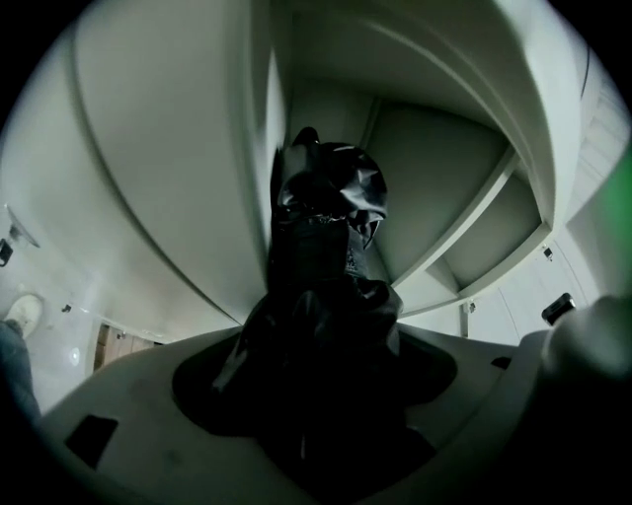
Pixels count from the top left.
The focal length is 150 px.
Prompt: Give the range difference of point x=444, y=251 relative to point x=455, y=216. In cm, please. Format: JSON
Response: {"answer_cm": 2.8}

Prompt: Give the range difference of point x=420, y=202 relative to point x=439, y=161. In cm, please. Format: JSON
Response: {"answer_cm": 3.9}

Prompt: Point x=430, y=259 closer than point x=381, y=266? Format: JSON
Response: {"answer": true}

Prompt: is point x=422, y=143 closer than 40 centimeters to the camera
Format: JSON
Response: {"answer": true}

